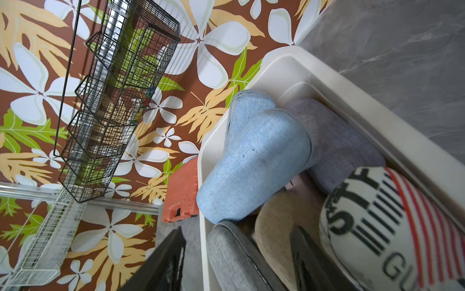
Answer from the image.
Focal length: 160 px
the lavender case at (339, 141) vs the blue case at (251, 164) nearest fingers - The blue case
